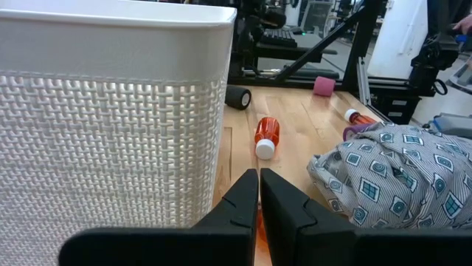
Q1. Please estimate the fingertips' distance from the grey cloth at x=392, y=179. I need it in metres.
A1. around 0.192m

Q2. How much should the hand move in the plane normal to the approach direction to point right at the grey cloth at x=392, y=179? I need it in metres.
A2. right 0.143m, down 0.066m

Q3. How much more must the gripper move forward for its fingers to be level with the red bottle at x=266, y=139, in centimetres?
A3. around 26.7cm

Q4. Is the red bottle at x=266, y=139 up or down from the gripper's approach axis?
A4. down

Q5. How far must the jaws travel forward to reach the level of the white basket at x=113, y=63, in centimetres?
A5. around 1.0cm

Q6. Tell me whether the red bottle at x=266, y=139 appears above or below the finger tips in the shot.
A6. above

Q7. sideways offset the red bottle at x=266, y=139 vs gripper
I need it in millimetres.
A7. right 35mm

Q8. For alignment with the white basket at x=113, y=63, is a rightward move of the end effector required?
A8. no

